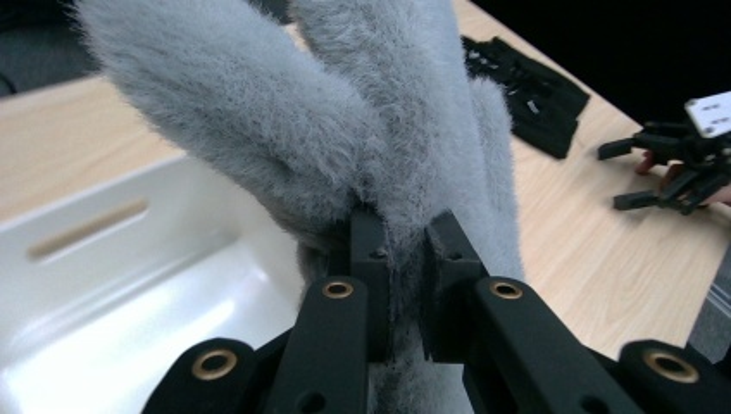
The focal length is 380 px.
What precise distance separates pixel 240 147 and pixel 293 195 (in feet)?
0.058

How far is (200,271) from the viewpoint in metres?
0.304

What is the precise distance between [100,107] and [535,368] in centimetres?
44.3

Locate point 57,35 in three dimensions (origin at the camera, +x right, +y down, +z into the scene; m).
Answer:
(-1.041, -0.581, 1.256)

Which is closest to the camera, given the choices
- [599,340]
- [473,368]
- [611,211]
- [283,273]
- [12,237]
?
[473,368]

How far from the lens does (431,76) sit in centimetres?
9.1

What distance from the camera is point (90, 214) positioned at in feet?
0.750

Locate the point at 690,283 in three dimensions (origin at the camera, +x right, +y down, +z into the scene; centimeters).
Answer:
(37.4, 8.8, 42.7)

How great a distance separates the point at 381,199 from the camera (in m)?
0.094

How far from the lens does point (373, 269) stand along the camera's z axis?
78 mm

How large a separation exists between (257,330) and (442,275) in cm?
24.9

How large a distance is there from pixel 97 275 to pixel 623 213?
0.555m

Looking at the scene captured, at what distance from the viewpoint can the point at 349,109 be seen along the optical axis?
0.290 ft

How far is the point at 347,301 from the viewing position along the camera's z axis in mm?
67

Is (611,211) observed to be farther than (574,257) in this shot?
Yes

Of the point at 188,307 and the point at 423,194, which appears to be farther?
the point at 188,307

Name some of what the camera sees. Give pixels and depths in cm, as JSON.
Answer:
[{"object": "black gloves", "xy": [526, 87], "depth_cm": 54.3}]

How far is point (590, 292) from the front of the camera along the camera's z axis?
1.271 feet
